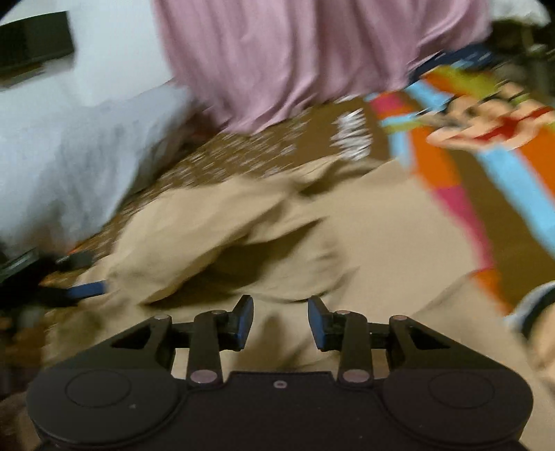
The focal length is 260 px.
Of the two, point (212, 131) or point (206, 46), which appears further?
point (212, 131)

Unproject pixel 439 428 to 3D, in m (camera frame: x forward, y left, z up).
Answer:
(0.034, -0.031, -0.037)

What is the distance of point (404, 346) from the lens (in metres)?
0.068

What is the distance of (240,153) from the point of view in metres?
0.674

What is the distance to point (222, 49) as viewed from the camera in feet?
2.963

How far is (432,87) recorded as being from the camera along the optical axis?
0.637 metres

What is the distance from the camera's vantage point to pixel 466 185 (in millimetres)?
273

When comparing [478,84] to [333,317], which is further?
[478,84]

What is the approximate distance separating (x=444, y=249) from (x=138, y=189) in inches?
33.19

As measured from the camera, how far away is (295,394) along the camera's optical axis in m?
0.051

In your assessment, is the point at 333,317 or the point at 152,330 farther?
the point at 333,317

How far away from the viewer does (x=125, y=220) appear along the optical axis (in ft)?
1.918

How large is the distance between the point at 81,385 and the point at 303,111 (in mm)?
931

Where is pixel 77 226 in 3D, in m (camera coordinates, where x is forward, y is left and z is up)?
(0.615, 0.621, 0.041)

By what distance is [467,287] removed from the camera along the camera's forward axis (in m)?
0.155

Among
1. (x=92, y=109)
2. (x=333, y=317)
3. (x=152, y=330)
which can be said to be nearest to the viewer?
(x=152, y=330)

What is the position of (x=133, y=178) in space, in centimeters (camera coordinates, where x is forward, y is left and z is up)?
(71.4, 46.7, 19.4)

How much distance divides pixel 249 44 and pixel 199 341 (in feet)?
3.492

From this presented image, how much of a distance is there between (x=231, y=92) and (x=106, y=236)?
831mm

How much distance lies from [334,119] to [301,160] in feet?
0.905

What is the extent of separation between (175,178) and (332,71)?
0.789 meters

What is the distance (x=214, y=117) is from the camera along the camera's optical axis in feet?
4.014

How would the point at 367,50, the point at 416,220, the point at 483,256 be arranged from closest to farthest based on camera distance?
the point at 483,256, the point at 416,220, the point at 367,50
